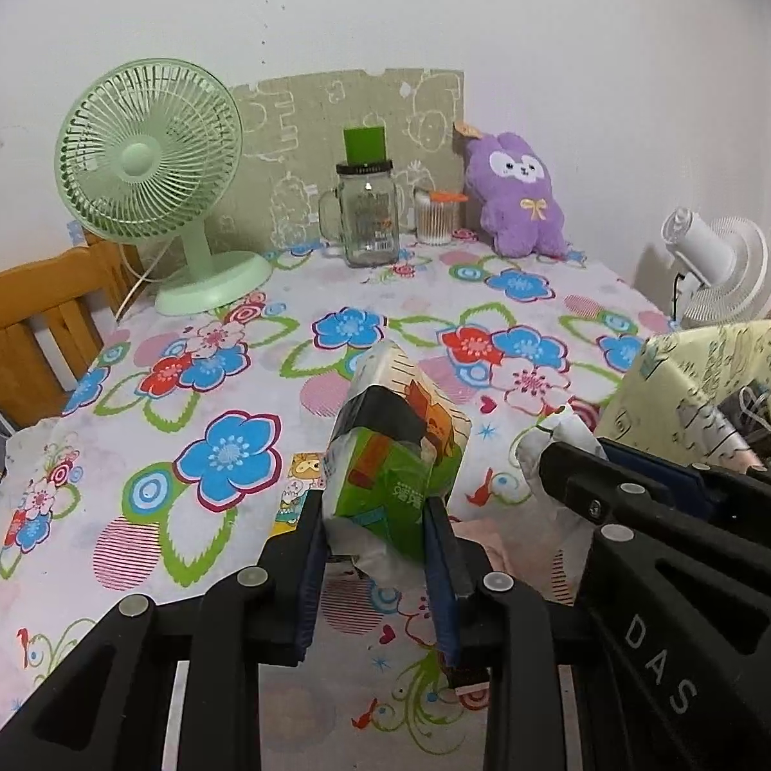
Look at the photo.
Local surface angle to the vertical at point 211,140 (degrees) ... 7 degrees
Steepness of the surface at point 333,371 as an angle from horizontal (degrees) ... 0 degrees
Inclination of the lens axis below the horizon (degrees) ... 39 degrees
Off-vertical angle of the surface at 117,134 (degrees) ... 5 degrees
